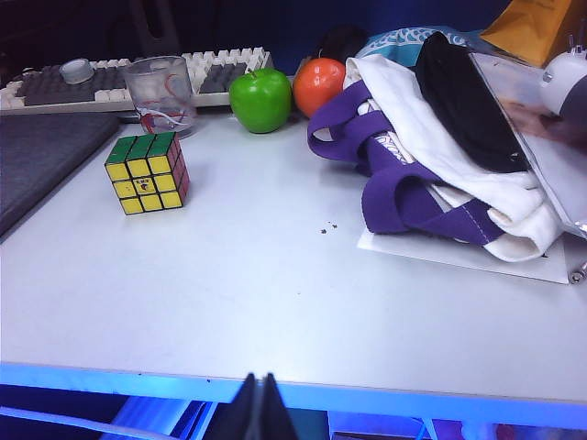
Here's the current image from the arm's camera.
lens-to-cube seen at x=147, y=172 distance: 39 cm
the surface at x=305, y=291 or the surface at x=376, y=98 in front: the surface at x=305, y=291
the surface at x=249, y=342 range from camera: 27 cm
